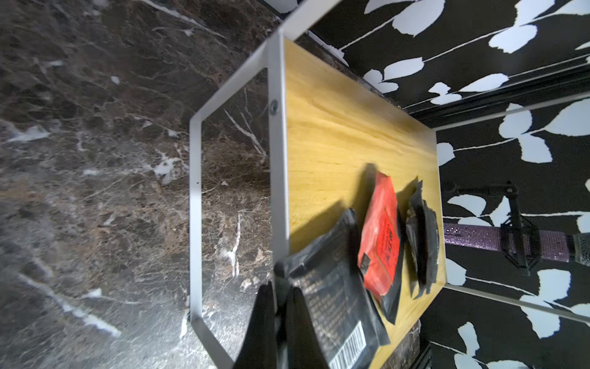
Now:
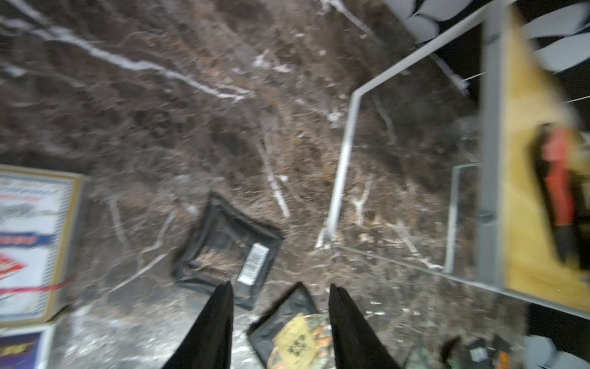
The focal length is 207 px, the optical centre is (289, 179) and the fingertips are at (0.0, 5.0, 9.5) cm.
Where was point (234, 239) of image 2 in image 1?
out of view
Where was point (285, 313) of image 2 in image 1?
out of view
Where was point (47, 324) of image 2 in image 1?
out of view
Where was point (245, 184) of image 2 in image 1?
[15, 346]
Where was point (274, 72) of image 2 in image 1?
[15, 146]
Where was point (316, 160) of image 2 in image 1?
[150, 238]
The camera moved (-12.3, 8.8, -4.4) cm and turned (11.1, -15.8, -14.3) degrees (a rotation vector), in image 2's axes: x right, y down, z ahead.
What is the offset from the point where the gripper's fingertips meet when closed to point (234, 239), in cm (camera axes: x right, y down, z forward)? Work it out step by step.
Same point in image 1: out of view, so can't triangulate
Estimated depth ≈ 20.2 cm
Right of the camera ≈ -5.4 cm
Down from the camera ≈ 5.5 cm
From the fingertips = (right, down, depth) - fingertips = (-5.4, 5.5, 20.2) - (0.0, 5.0, 9.5) = (-5.4, 0.5, 10.7) cm
Would the fingertips close on that exact spot? no
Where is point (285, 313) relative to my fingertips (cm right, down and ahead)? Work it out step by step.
Same point in image 1: out of view, so can't triangulate
Estimated depth ≈ 22.0 cm
Right of the camera ≈ -0.4 cm
Down from the camera ≈ 13.3 cm
From the fingertips = (right, down, depth) - fingertips = (-0.4, 13.3, 22.0) - (0.0, 5.0, 9.5) = (-0.4, 8.3, 12.5) cm
Would the fingertips close on that exact spot? no
